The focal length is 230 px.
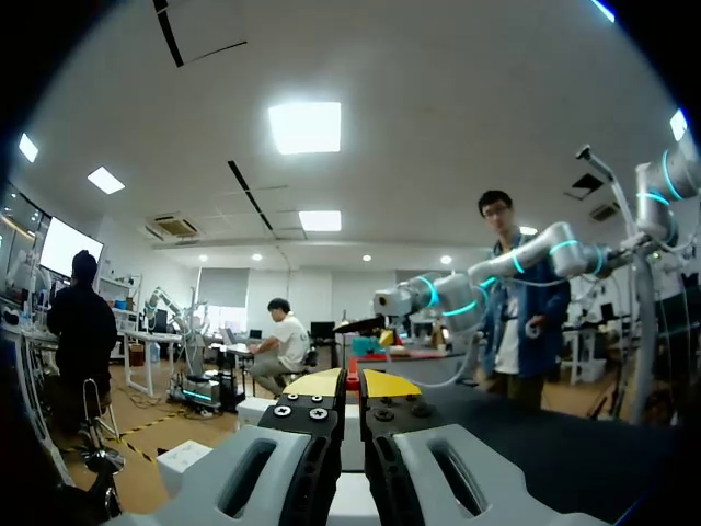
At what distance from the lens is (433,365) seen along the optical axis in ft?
5.728

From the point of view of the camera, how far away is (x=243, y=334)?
4986 mm

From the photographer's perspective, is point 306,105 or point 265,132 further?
point 265,132

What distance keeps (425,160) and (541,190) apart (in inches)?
72.76

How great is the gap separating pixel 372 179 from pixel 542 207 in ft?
9.174

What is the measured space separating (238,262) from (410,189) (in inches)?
168.77

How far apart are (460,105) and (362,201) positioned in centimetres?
178.6

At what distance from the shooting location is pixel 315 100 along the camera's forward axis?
1430 millimetres

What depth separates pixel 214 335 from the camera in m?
4.473

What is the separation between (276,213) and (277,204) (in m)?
0.248

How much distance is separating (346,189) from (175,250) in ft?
13.886

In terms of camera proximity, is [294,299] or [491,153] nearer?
[491,153]

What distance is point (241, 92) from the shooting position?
1223mm

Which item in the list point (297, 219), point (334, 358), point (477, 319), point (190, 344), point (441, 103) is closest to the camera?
point (477, 319)

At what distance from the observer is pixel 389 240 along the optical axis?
4.218 m

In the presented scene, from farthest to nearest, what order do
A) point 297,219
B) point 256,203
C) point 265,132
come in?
1. point 297,219
2. point 256,203
3. point 265,132

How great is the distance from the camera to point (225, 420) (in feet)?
5.661

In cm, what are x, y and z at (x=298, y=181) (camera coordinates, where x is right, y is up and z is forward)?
(-66.0, 102.6, 247.2)

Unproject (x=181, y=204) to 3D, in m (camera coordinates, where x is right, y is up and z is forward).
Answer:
(-2.528, 0.961, 2.560)

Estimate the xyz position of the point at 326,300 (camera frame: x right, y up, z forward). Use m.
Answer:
(-0.665, -0.689, 5.267)

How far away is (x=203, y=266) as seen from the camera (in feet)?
17.466

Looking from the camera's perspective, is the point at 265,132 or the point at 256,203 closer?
the point at 265,132

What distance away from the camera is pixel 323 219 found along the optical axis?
3.330 metres
